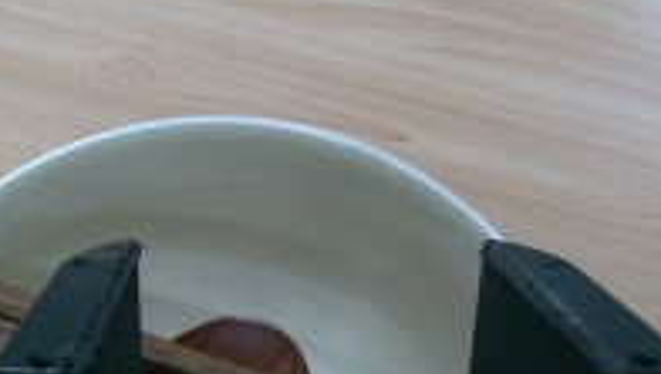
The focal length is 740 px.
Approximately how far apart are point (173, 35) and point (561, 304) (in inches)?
8.75

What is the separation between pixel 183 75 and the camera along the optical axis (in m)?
0.26

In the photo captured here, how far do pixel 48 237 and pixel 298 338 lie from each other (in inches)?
2.55

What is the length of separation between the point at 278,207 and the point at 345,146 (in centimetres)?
2.2

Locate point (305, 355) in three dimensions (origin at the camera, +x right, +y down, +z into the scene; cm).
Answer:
(-0.7, 4.1, 17.6)

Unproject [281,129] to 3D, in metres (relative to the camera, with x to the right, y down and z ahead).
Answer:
(-0.011, -0.012, 0.153)

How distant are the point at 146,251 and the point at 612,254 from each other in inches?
5.56

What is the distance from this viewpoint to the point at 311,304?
0.569 feet

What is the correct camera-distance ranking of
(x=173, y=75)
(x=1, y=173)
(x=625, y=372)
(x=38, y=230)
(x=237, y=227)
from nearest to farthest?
(x=625, y=372) → (x=38, y=230) → (x=237, y=227) → (x=1, y=173) → (x=173, y=75)

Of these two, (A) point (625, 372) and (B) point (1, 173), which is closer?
(A) point (625, 372)

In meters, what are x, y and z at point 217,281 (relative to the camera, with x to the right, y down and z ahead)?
(-0.027, 0.023, 0.173)

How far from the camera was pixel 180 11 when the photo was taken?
28.7 centimetres

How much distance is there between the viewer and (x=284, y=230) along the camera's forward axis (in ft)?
0.55

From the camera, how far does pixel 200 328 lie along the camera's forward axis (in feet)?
0.56

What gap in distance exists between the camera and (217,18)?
28.6 centimetres

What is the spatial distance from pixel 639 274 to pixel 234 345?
0.13 metres

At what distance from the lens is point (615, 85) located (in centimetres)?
27.8

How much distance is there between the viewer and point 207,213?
163mm

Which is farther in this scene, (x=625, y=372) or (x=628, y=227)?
(x=628, y=227)

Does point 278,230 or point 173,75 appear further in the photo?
point 173,75

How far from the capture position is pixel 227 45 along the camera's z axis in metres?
0.28

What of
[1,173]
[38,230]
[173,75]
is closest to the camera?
[38,230]

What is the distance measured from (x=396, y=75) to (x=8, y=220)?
16.6 cm
